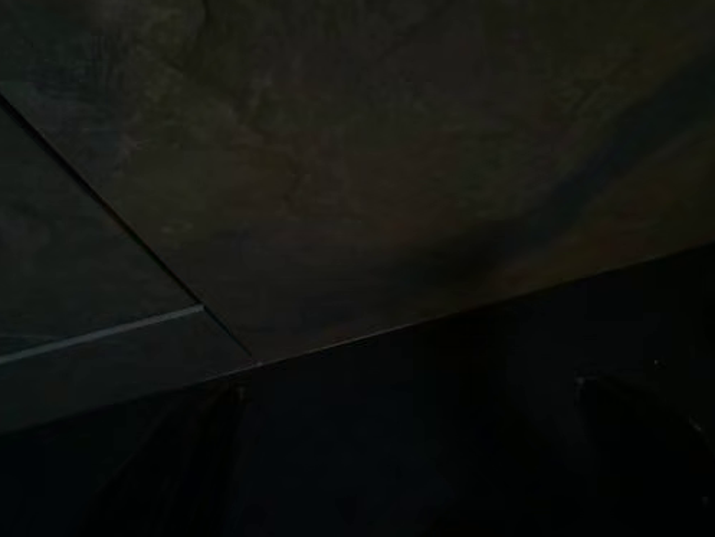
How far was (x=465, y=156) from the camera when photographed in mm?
306

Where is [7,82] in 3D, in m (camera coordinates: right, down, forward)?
(-0.106, -0.056, 0.178)

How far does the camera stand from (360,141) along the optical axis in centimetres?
26.7

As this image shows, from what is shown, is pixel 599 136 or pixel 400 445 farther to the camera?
pixel 400 445

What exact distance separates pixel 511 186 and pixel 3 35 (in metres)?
0.279

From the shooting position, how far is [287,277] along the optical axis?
0.408 meters

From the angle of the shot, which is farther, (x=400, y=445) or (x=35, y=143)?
(x=400, y=445)

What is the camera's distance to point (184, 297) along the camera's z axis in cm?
39.0

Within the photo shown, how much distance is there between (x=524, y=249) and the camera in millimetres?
509

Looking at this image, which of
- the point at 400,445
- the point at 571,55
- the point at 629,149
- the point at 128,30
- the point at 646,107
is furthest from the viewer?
the point at 400,445

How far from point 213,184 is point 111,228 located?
0.055 meters

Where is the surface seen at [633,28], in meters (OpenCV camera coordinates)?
(0.113, -0.098, 0.236)

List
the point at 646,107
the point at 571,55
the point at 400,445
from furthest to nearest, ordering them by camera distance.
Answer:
the point at 400,445 > the point at 646,107 > the point at 571,55

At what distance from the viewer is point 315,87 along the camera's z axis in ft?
0.719

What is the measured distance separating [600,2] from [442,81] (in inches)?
2.54

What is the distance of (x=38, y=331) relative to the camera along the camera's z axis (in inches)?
14.68

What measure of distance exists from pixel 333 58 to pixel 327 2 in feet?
0.087

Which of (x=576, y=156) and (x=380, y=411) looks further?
(x=380, y=411)

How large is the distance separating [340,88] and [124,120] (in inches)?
3.12

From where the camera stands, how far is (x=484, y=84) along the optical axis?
24.7 cm

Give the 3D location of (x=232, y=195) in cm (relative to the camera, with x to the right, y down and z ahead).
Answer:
(-6.0, -3.5, 27.8)

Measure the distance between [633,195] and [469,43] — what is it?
0.289 m

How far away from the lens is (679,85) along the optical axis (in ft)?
0.960
